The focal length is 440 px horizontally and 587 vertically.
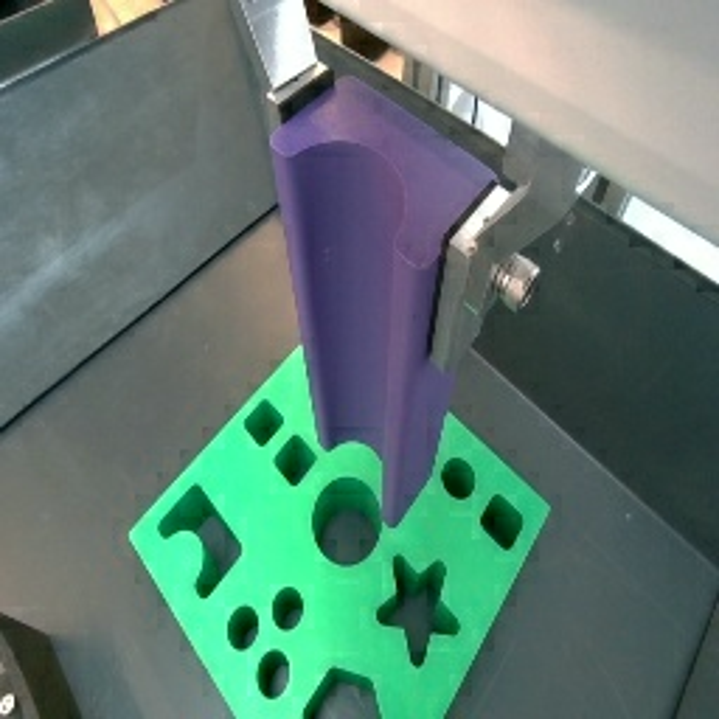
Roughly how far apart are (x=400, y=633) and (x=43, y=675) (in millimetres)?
252

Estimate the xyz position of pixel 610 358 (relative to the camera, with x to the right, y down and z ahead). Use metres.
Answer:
(0.212, -0.001, 0.355)

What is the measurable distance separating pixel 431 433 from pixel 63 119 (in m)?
0.48

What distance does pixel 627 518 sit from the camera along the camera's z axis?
380 millimetres

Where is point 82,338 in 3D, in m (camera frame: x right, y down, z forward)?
(-0.285, -0.017, 0.461)

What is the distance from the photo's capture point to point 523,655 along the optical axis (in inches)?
13.15

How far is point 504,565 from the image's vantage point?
31.7cm

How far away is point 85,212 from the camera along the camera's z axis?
46.3 cm

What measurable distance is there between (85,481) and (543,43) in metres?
0.45

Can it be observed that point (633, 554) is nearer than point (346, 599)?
No

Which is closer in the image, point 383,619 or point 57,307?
point 383,619

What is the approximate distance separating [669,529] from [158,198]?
569 millimetres

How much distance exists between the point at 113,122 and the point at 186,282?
0.15 m

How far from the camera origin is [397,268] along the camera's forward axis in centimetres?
11.0

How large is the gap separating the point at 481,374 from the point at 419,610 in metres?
0.19

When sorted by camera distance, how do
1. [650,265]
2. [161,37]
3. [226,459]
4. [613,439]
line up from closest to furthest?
[650,265] → [226,459] → [613,439] → [161,37]

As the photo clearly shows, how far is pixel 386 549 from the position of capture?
32.4 cm

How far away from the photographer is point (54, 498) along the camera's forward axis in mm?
397

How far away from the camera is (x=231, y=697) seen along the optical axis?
28.4cm

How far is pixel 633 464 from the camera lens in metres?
0.38

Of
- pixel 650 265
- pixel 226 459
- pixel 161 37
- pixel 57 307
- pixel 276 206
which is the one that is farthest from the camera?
pixel 276 206

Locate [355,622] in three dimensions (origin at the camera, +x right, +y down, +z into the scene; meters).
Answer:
(0.003, 0.137, 0.302)
